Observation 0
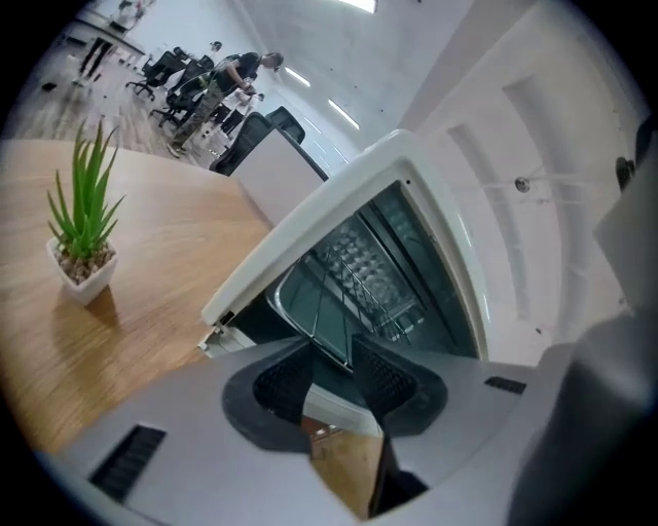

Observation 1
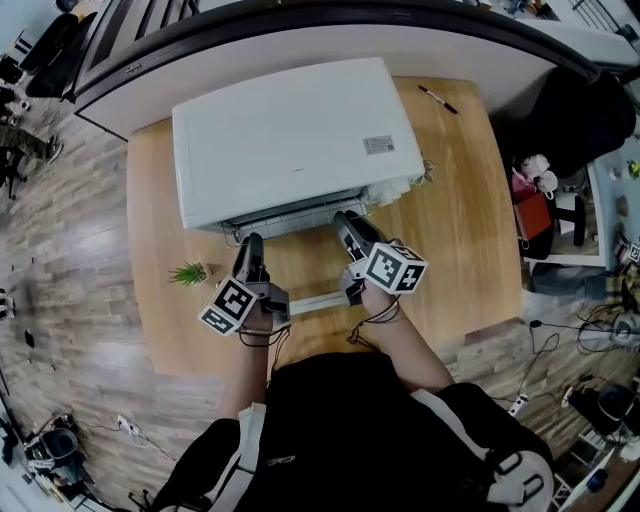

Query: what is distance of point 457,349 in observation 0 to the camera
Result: 8.5 in
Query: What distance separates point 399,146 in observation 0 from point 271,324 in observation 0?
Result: 8.4 in
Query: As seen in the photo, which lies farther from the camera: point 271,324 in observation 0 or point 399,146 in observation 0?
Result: Point 271,324 in observation 0
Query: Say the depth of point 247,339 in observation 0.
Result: 5.9 in
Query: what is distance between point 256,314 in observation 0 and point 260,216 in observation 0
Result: 15.8 in
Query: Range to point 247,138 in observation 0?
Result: 35.9 in
